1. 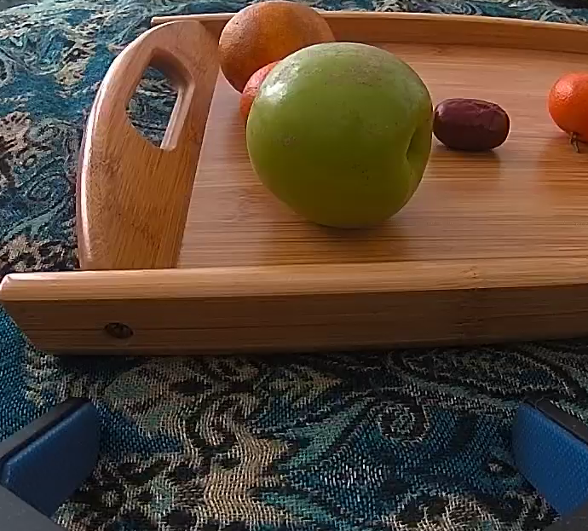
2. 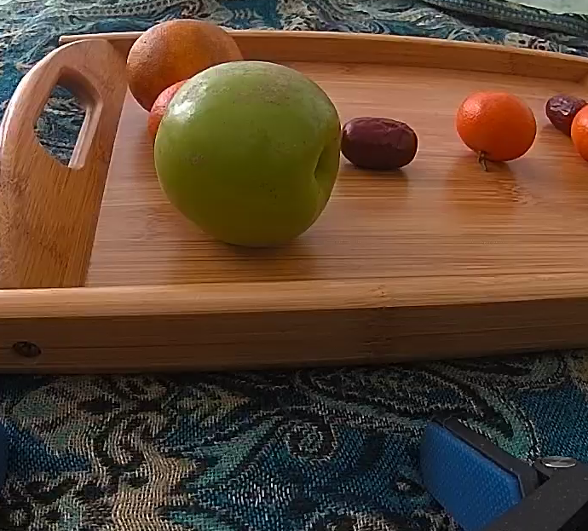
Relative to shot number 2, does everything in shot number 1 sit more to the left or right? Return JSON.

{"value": "right"}

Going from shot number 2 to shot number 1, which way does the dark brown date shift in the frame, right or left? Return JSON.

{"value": "right"}

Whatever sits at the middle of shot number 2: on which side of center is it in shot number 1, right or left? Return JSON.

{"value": "right"}

